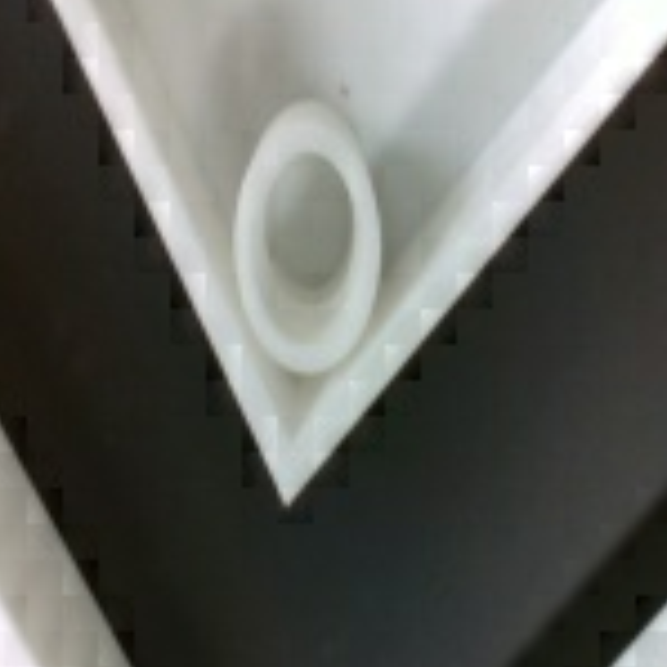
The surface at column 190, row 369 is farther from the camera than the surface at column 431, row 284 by 2.9 centimeters.
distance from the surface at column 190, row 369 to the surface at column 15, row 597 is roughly 5.3 centimeters
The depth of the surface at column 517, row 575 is 20.2 centimeters.
